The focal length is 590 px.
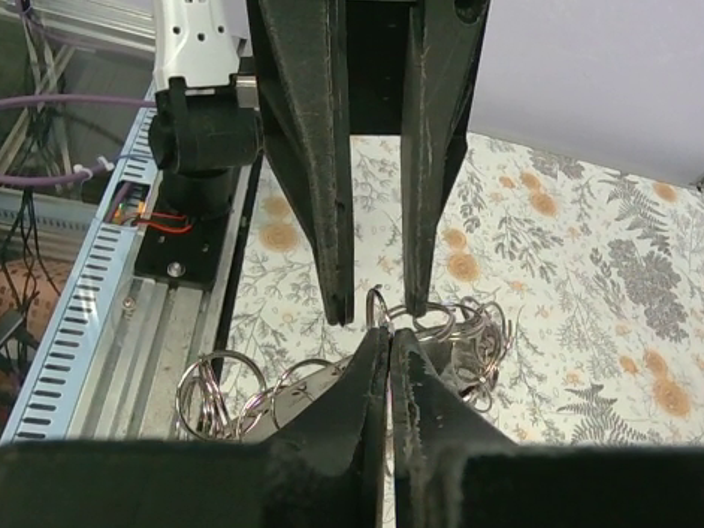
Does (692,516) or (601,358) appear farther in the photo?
(601,358)

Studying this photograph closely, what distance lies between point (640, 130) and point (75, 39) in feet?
2.584

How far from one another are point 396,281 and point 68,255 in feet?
1.011

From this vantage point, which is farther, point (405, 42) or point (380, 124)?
point (380, 124)

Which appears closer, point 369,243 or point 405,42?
point 405,42

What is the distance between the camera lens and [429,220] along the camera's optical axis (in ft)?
0.482

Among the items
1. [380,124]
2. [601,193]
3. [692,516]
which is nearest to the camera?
[692,516]

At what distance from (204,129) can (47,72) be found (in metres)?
0.343

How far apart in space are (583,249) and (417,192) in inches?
24.61

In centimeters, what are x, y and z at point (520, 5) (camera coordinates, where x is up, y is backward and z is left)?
(32.6, -72.2, -21.3)

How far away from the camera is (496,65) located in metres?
0.790

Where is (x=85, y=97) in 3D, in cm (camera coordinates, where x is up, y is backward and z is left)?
(18.1, -65.6, 28.8)

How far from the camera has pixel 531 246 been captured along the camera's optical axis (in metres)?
0.689

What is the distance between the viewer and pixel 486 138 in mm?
797

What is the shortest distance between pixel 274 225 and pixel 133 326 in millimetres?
173

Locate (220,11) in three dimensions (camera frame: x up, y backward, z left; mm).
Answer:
(198, -466, 103)

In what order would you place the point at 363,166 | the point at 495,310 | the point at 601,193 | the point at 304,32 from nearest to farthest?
the point at 304,32, the point at 495,310, the point at 363,166, the point at 601,193

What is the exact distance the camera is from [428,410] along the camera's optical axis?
0.294 feet

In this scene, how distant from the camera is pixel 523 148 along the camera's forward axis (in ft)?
2.637

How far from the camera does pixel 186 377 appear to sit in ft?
1.553

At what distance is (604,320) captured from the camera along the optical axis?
2.115 ft

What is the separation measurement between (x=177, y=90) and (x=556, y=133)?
612 millimetres

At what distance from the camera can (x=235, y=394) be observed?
48.9 cm
